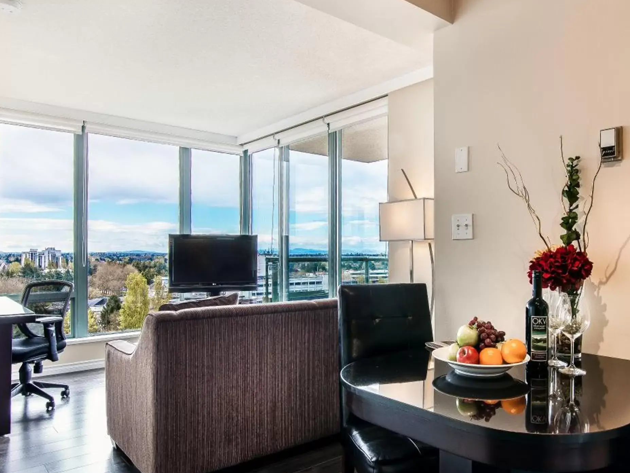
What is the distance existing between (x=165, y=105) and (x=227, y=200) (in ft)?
5.32

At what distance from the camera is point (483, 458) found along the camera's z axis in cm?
100

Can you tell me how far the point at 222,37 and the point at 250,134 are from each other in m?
2.81

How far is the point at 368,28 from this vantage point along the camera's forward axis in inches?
102

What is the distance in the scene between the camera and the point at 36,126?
5423mm

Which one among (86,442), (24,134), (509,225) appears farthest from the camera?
(24,134)

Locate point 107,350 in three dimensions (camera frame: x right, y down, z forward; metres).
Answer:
(-1.26, 0.71, 3.17)

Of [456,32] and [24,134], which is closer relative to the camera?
[456,32]

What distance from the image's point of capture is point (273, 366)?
276 centimetres

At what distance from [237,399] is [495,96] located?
198 cm

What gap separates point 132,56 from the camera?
3945 millimetres

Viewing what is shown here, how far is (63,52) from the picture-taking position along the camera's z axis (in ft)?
12.9

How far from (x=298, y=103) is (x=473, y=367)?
4.13 m

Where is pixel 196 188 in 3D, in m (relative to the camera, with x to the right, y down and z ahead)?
(-1.42, -0.57, 6.35)

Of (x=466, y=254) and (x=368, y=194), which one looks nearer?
(x=466, y=254)

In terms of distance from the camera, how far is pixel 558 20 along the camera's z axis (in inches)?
77.9

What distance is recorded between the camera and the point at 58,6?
3.21m

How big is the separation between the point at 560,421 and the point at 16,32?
13.1 ft

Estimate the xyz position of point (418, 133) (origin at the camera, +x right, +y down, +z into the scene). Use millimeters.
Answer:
(868, -840, 4090)

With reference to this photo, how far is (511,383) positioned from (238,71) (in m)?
3.56

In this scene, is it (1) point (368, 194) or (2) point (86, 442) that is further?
(1) point (368, 194)

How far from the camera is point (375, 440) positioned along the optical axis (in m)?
1.66

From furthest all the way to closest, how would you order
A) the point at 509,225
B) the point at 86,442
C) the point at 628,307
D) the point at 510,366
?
the point at 86,442 > the point at 509,225 > the point at 628,307 > the point at 510,366
